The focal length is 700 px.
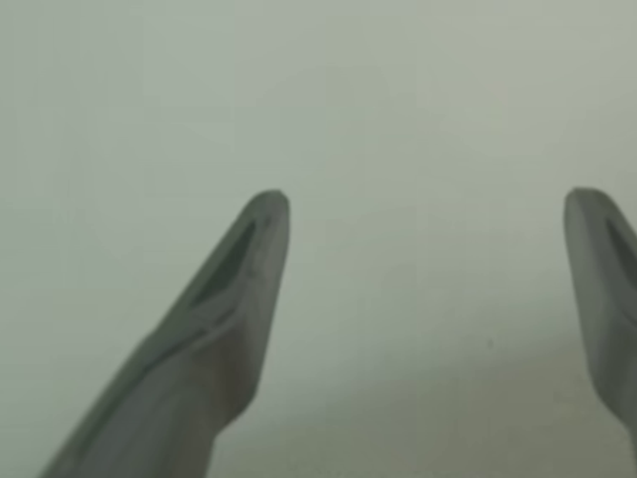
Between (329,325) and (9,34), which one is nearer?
(9,34)

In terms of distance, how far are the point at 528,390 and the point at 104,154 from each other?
28.8cm

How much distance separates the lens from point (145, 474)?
0.070 meters

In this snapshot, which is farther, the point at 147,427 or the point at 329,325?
the point at 329,325

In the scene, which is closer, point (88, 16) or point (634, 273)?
point (634, 273)

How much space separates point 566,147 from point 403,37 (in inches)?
6.40

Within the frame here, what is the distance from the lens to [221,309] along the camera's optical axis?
3.45 inches

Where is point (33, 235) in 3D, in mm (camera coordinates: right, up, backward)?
(-171, 3, -448)

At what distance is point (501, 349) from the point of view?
0.568 meters

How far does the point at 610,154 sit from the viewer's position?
0.526m

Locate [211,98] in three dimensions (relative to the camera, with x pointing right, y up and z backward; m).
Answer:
(-0.065, 0.088, -0.440)

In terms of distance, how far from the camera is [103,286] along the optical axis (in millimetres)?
469

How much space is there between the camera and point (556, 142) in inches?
20.10

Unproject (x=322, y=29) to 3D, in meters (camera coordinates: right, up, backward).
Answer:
(0.004, 0.135, -0.439)

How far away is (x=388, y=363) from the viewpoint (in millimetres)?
547

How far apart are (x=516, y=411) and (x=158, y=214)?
0.253 meters

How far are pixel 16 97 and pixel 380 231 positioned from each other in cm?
24.7

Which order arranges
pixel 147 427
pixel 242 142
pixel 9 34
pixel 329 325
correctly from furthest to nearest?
pixel 329 325, pixel 242 142, pixel 9 34, pixel 147 427

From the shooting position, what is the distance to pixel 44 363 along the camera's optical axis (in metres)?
0.480

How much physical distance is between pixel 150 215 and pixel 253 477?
0.599 ft

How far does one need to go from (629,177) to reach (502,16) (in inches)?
7.22

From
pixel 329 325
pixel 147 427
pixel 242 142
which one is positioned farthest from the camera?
pixel 329 325

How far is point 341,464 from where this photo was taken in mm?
357
